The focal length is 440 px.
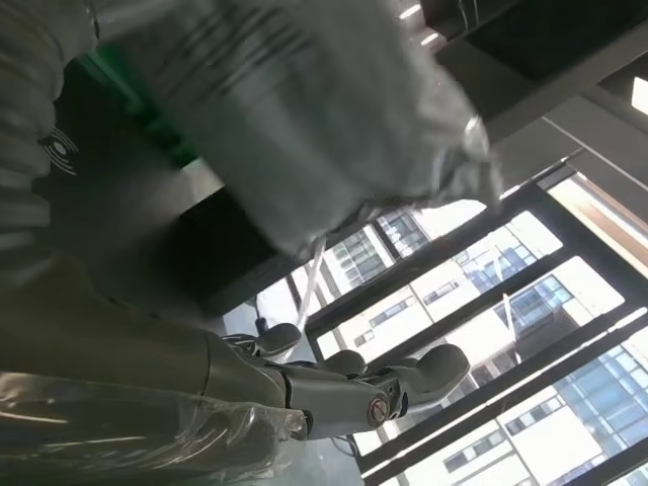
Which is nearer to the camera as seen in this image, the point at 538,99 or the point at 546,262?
the point at 538,99

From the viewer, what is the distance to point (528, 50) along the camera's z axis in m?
0.436

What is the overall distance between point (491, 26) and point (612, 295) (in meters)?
2.817

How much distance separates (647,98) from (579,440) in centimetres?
190.1

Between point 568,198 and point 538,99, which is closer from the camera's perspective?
point 538,99

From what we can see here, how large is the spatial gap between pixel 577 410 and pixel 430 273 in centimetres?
137.5

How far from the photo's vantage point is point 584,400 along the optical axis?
2.511 m

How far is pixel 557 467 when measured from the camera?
243.7 cm

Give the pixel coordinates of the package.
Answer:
(305, 123)

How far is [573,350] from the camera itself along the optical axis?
2635 millimetres

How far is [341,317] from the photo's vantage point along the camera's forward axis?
361.1 cm

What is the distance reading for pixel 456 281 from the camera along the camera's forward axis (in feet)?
10.794

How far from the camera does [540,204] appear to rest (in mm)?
3184

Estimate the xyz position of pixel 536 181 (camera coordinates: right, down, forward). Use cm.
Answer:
(161.8, -46.7, 322.6)

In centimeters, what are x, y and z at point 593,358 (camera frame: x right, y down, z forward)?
(167.0, 71.7, 257.5)

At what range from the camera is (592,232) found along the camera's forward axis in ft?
9.424

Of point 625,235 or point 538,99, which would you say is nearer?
point 538,99

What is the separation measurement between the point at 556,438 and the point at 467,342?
0.805 meters
